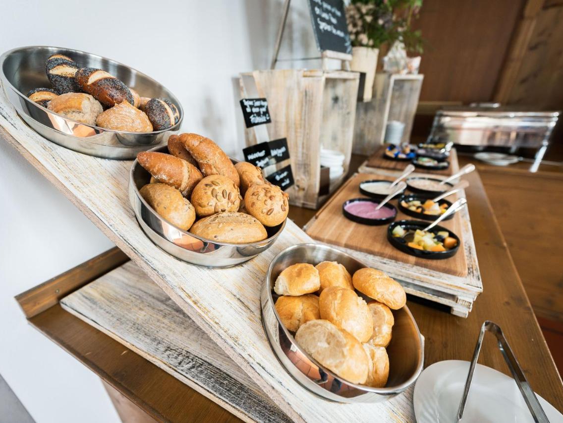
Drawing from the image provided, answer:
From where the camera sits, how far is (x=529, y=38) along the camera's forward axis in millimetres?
2707

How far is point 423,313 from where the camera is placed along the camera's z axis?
76cm

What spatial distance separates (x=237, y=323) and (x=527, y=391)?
513mm

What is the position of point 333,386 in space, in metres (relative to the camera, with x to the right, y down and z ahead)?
(0.07, 0.25, 0.38)

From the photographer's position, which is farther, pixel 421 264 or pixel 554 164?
pixel 554 164

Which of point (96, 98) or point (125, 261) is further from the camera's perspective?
point (125, 261)

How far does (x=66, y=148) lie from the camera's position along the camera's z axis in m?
0.55

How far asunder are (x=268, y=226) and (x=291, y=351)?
252 millimetres

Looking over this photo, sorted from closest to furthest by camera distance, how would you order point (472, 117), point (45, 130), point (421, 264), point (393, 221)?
1. point (45, 130)
2. point (421, 264)
3. point (393, 221)
4. point (472, 117)

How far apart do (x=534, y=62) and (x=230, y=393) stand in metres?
4.02

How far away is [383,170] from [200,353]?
139 cm

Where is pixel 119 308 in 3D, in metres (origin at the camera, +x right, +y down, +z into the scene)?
(-0.42, 0.25, 0.72)

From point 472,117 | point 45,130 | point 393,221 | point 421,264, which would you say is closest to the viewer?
point 45,130

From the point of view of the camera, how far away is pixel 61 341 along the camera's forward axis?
0.66 meters

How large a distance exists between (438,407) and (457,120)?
102 inches

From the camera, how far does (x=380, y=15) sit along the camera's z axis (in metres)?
1.58

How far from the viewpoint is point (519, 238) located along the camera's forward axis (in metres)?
2.47

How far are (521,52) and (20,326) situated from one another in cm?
431

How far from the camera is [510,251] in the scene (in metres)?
2.49

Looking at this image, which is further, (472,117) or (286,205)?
(472,117)

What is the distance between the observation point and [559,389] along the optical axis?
0.55 m

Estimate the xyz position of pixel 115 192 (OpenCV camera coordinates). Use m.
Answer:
(-0.33, -0.04, 0.54)

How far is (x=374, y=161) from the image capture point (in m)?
1.71
